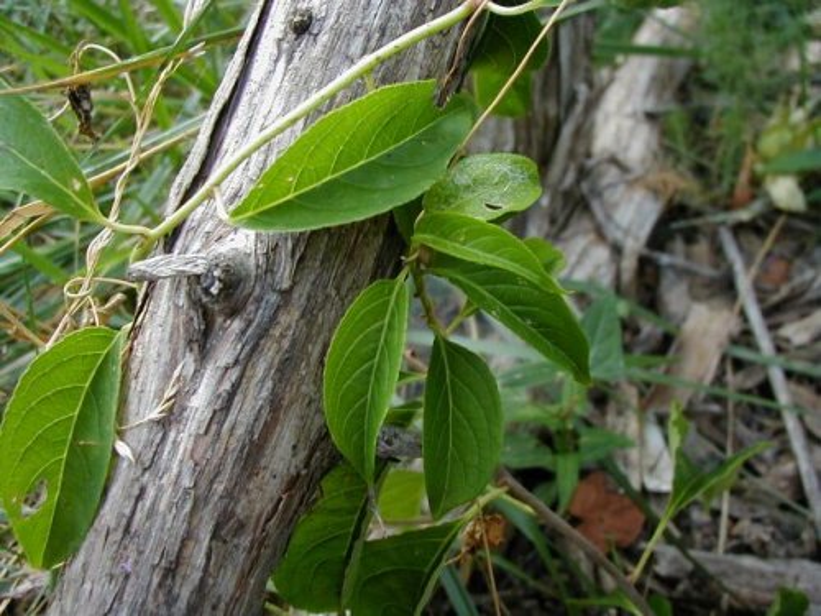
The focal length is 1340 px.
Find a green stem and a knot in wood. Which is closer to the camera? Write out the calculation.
Green stem: pixel (651, 547), depth ≈ 52.8 cm
Knot in wood: pixel (225, 281), depth ≈ 40.6 cm
Compare the depths: 40.6 < 52.8
Closer: knot in wood
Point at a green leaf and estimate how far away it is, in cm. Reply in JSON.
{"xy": [358, 161], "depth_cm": 40.9}
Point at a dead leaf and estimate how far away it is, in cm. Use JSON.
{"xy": [605, 513], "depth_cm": 66.3}
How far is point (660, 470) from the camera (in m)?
0.694
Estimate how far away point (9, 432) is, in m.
0.421
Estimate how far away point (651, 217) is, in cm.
79.9
